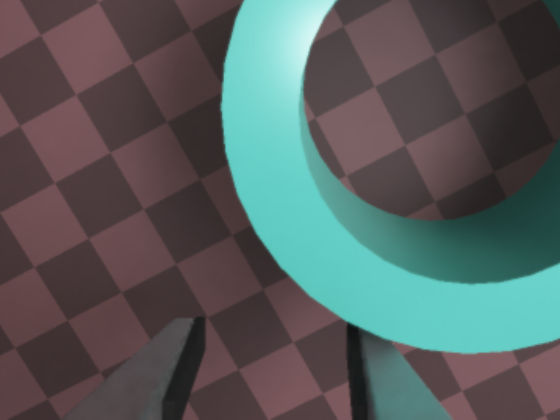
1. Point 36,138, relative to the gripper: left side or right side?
Left
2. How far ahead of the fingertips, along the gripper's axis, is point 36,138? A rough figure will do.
0.04 m
